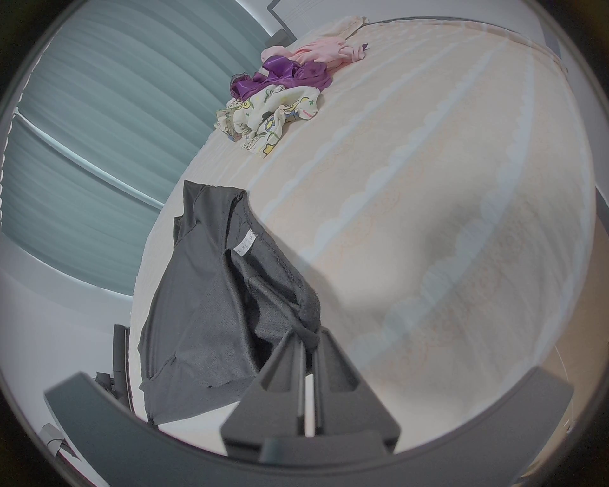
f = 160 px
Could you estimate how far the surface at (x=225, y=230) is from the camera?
203 millimeters

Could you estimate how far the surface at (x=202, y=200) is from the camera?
267 millimeters

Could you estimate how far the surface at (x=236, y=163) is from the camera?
291 millimeters

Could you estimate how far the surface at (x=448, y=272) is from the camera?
69 millimeters

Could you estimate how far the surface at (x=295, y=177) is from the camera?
169 millimeters

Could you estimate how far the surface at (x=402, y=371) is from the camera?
65 millimeters

